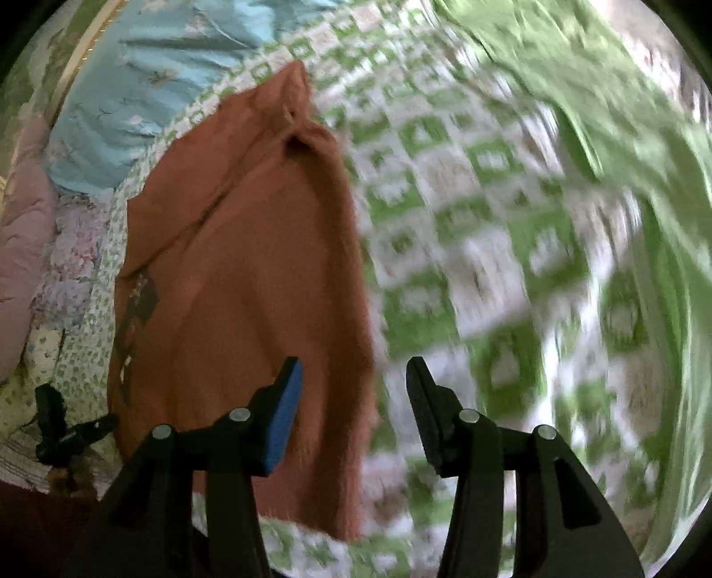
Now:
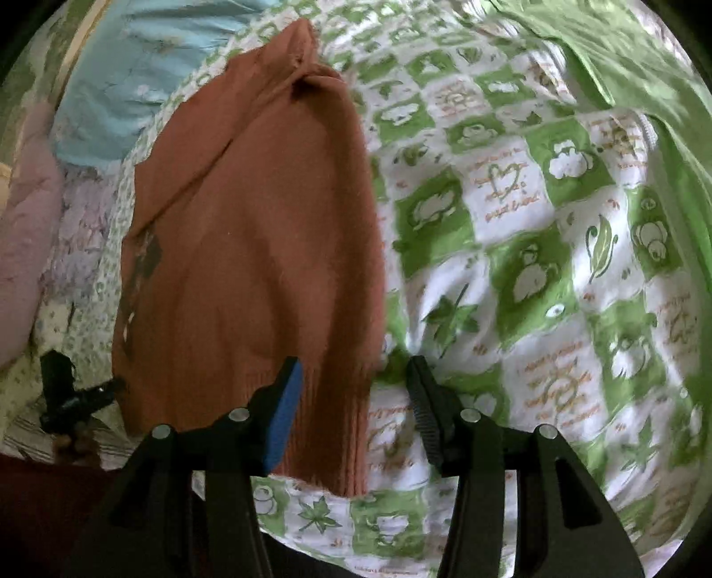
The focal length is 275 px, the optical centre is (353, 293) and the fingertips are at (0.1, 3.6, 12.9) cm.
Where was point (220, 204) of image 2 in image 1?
[214, 259]
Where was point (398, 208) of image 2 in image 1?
[386, 296]
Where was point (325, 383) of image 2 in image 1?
[324, 450]
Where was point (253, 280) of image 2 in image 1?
[248, 344]
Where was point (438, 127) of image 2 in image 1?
[426, 208]
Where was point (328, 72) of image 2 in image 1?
[321, 132]
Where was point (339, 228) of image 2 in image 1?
[331, 307]
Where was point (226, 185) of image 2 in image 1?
[221, 243]
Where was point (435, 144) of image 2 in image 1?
[423, 229]
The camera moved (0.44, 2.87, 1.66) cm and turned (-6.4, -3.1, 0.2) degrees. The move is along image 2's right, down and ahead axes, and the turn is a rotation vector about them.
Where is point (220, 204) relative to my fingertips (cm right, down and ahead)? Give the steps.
In image 1: (214, 259)
Lens distortion: too large to triangulate
Estimated depth ≈ 22.9 cm
Right of the camera ≈ -12.6 cm
Down from the camera ≈ -8.4 cm
From the fingertips = (right, down, depth) - fingertips = (-12.6, -8.4, 22.9) - (0.1, 3.6, 12.9) = (-12.7, -12.0, 10.0) cm
Between the fingers? no
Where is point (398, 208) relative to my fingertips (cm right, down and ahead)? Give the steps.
In image 1: (386, 296)
Lens distortion: small
Corrected for the turn = (386, 296) rotated by (6.4, 3.1, -0.2) degrees = (401, 265)
Disparity in y = 265 - 208 = 57 px
Pixels from centre = 265 - 293 = -28 px
Depth = (focal length × move down - pixels from centre × move ahead) / disparity = (275 × 2.87 - (-28) × 1.66) / 57 = (789.25 - (-46.48)) / 57 = 835.73 / 57 = 14.7 cm
Right of the camera ≈ 2.5 cm
Down from the camera ≈ -4.7 cm
From the fingertips = (right, down, depth) - fingertips = (2.5, -4.7, 14.7) - (0.1, 3.6, 12.9) = (2.4, -8.3, 1.8) cm
Between the fingers? no
